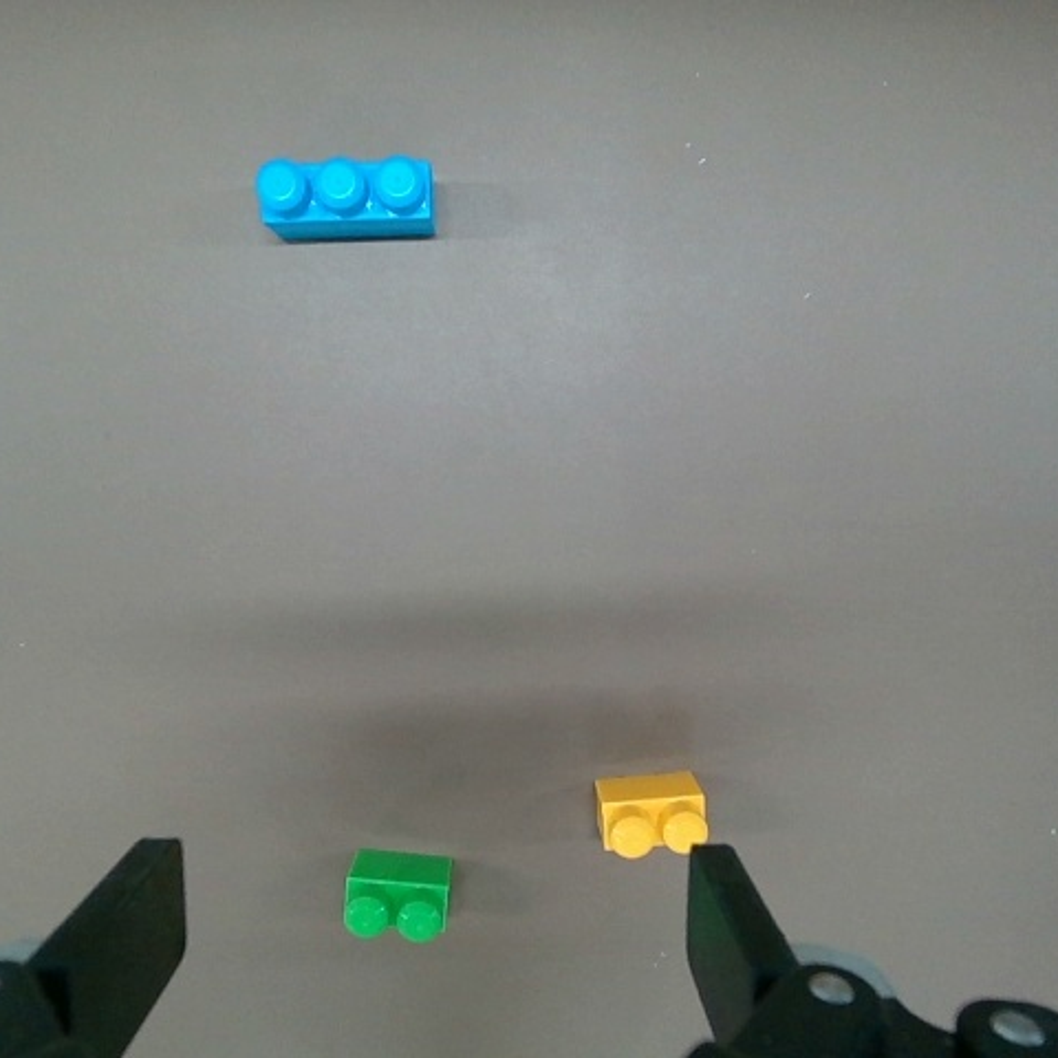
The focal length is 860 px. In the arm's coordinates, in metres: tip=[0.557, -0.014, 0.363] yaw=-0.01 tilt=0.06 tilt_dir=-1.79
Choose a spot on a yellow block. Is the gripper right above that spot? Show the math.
Yellow block: at (651, 814)
Going straight down, the gripper lands at: (485, 550)
Error right in the picture ≈ 0.098 m
Error up in the picture ≈ -0.155 m
Picture right, in the arm's axes = (cos(yaw), sin(yaw)) = (cos(-0.01), sin(-0.01)) = (1.000, -0.010)
Picture up, in the arm's axes = (-sin(yaw), cos(yaw)) = (0.010, 1.000)
Move = error right * picture right + error up * picture up = 0.098 * (1.000, -0.010) + (-0.155) * (0.010, 1.000) = (0.096, -0.156) m
New position = tip + move = (0.557, -0.014) + (0.096, -0.156) = (0.653, -0.170) m
Distance to move = sqrt(0.096^2 + (-0.156)^2) = 0.183 m
Lined up (within 0.02 m)? 0.183 >= 0.02, so no
